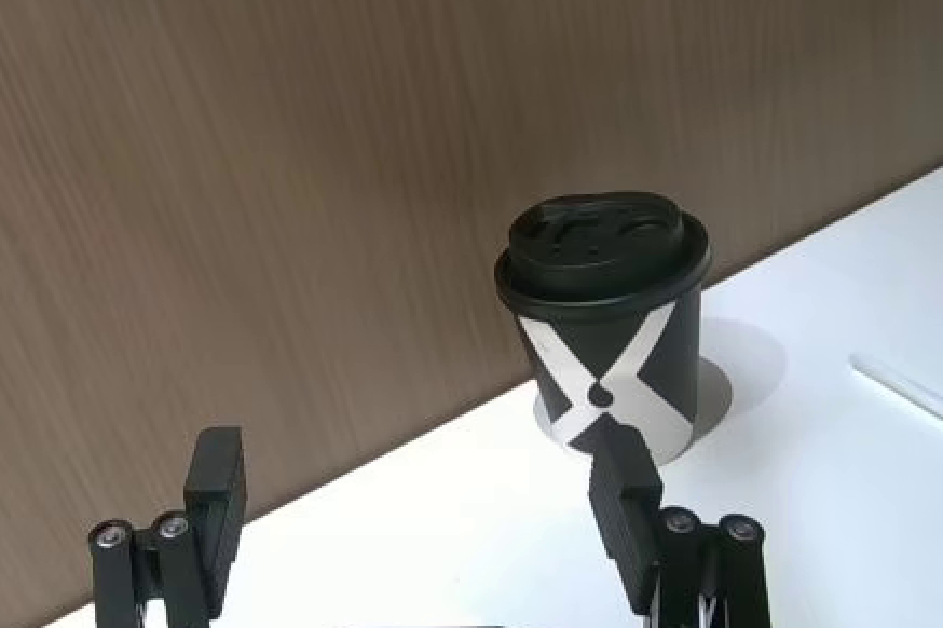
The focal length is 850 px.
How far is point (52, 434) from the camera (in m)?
0.364
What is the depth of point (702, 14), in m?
0.446
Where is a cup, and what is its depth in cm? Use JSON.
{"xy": [598, 270], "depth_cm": 33.0}
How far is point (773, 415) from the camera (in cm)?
39.4
